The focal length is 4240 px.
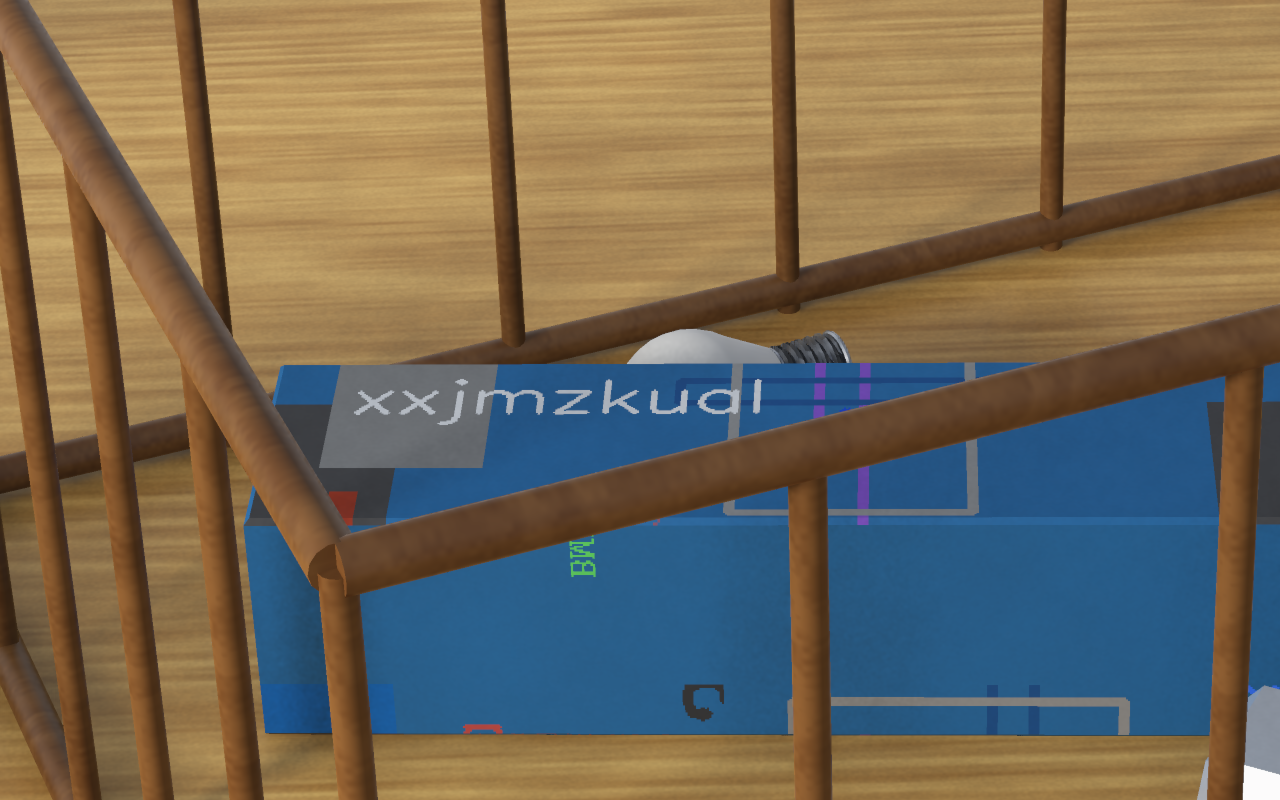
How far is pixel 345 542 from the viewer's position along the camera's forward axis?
41.5 centimetres

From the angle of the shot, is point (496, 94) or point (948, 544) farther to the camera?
point (496, 94)

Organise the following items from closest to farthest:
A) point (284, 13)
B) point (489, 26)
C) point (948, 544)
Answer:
point (948, 544) → point (489, 26) → point (284, 13)

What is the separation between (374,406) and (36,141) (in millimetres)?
178

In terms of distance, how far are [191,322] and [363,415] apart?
0.608ft

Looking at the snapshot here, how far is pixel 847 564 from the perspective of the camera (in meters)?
0.612

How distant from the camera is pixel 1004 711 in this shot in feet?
2.048

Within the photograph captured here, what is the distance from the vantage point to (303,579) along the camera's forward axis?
61.8 cm

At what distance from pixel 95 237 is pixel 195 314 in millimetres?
52

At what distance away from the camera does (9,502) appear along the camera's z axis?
69.0 centimetres

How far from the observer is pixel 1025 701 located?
62.3cm

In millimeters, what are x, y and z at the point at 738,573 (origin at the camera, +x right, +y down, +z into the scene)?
(14, 25, 613)

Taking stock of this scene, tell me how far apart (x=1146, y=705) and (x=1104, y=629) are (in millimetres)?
15

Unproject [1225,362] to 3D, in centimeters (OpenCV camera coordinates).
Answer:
(6.1, -0.4, 44.2)

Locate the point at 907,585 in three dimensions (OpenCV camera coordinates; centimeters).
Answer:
(3.9, 2.7, 61.3)

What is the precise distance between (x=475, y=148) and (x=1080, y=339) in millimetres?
128

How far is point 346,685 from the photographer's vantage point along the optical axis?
421 mm

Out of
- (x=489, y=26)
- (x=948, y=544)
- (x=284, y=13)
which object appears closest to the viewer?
(x=948, y=544)

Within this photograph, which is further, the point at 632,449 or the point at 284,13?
the point at 284,13

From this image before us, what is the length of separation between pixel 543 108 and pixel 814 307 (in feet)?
0.292

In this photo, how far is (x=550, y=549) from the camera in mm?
613

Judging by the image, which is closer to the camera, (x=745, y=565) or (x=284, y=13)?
(x=745, y=565)

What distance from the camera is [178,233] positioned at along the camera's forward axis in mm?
762
